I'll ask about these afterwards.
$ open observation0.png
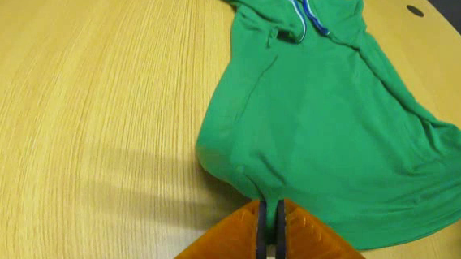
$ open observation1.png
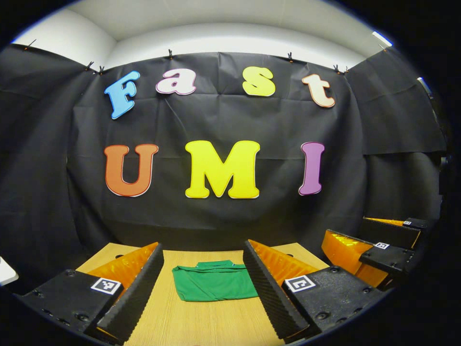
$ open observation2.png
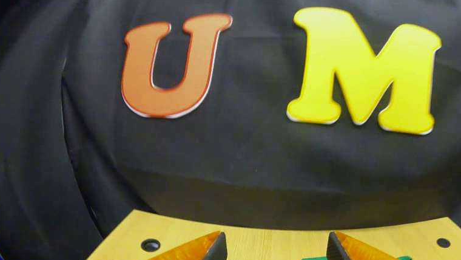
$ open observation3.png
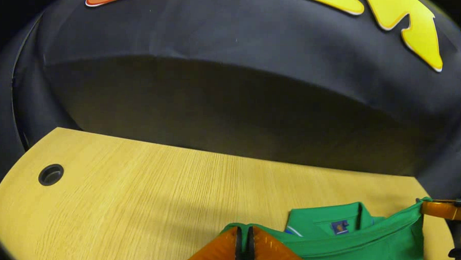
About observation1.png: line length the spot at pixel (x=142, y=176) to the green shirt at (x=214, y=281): 618 mm
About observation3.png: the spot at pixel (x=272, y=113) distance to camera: 207 mm
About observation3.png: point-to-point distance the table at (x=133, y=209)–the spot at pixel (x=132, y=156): 105 mm
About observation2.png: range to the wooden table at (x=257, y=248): 369 mm
